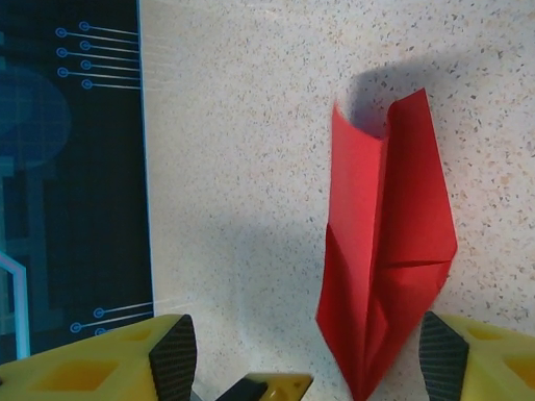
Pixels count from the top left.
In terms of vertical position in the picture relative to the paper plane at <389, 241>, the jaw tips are further down.
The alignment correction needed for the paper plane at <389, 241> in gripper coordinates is 5.1 centimetres to the right and 6.8 centimetres down.
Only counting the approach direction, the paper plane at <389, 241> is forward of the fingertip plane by 13.7 centimetres.
